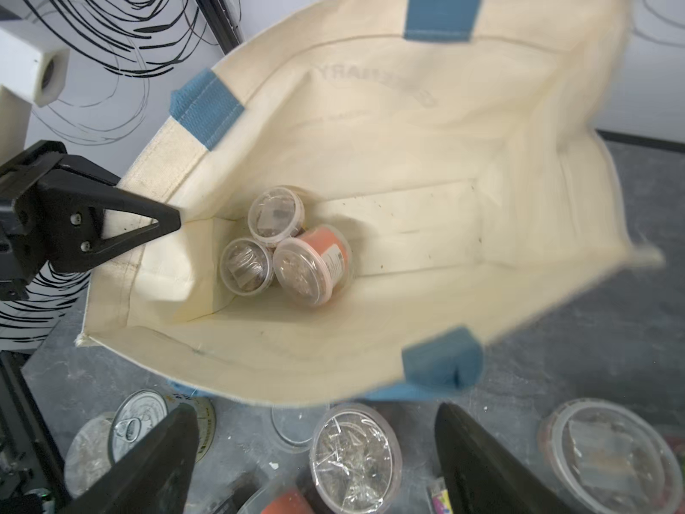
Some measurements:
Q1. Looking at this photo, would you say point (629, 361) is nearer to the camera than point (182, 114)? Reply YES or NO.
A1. NO.

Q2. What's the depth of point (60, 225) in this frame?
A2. 17.0cm.

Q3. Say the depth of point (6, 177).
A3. 15.1cm.

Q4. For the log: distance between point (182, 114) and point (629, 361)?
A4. 42.6cm.

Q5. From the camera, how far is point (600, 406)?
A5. 23.1cm.

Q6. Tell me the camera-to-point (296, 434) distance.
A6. 32.4cm.

